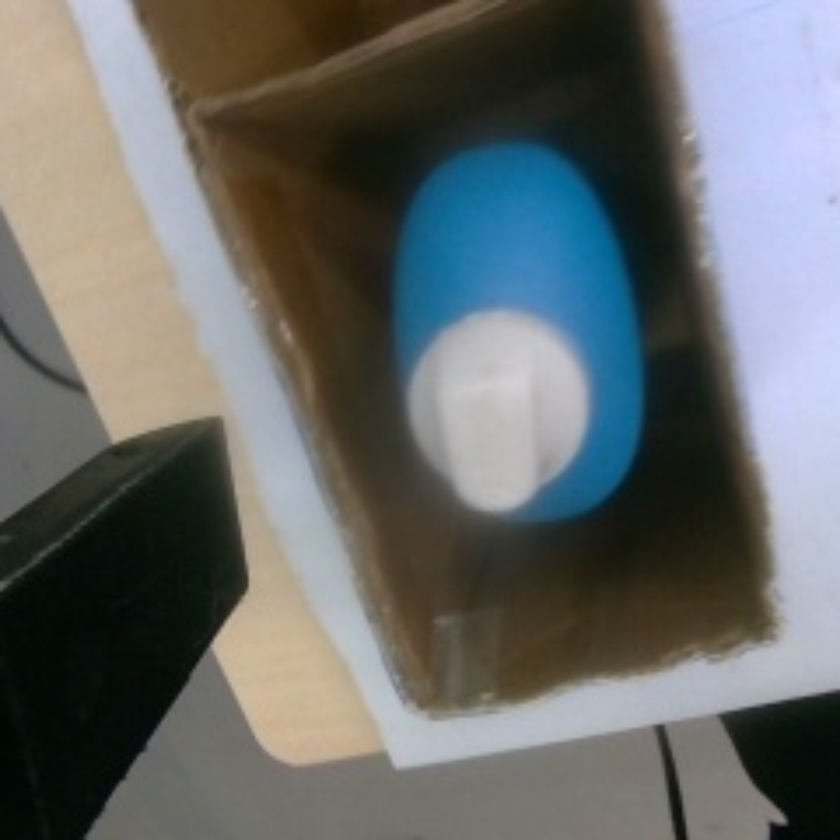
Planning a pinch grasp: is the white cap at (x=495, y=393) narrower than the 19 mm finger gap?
no
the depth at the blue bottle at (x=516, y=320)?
135 mm
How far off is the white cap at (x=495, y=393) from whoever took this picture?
128 mm
